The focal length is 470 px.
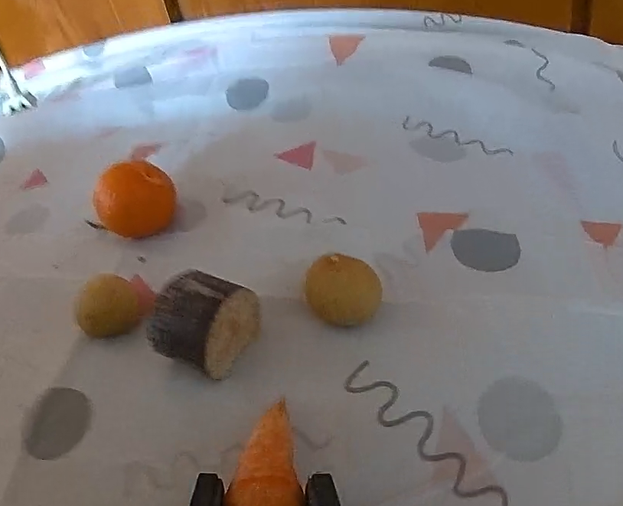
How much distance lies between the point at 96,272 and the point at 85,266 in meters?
0.010

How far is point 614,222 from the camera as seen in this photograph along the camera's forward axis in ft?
0.664

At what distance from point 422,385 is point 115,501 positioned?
0.349 ft

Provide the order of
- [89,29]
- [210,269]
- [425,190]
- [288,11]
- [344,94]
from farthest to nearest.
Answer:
[89,29]
[288,11]
[344,94]
[425,190]
[210,269]

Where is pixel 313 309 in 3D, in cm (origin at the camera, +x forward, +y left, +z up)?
(16.6, -0.1, -2.0)

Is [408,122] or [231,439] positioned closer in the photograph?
[231,439]

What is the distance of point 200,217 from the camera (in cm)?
22.6

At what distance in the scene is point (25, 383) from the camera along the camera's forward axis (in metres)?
0.159

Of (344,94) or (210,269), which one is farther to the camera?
(344,94)

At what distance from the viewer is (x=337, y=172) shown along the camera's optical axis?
24.3cm

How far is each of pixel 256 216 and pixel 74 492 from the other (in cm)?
14.5

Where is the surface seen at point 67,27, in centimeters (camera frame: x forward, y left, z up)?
(43.5, 25.4, 26.9)

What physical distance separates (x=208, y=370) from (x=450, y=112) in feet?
0.711

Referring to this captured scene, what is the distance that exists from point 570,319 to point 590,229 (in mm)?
64

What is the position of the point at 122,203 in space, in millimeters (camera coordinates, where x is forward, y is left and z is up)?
(202, 84, 25)

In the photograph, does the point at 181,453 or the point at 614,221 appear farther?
the point at 614,221

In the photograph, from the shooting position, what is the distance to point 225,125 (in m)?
0.294

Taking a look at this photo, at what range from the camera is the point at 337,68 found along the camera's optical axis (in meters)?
0.303

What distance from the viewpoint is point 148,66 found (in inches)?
12.79

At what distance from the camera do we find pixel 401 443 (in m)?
0.133

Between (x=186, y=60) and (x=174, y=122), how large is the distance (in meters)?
0.055

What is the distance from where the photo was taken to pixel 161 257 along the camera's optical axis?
20.7cm

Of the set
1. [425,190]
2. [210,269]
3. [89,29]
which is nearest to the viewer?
[210,269]
